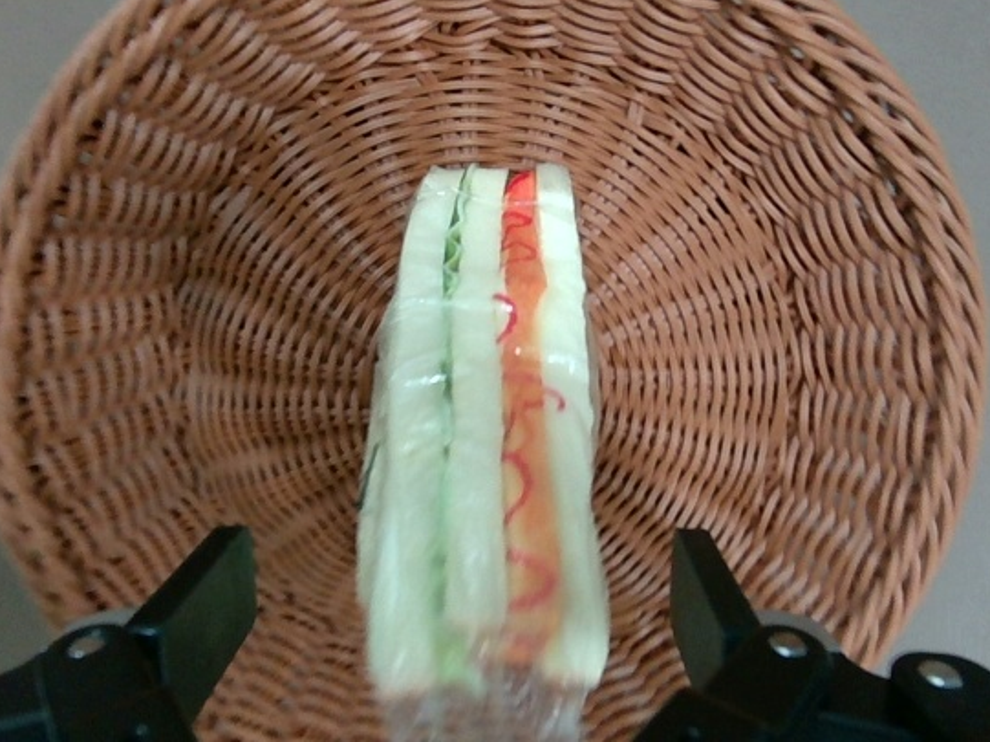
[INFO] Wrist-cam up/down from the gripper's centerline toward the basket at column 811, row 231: Up.
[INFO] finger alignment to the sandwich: Right 0.003 m / up 0.023 m.
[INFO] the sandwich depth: 0.157 m.
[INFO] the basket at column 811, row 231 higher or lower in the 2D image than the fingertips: Higher.
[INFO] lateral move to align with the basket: Right 0.107 m.
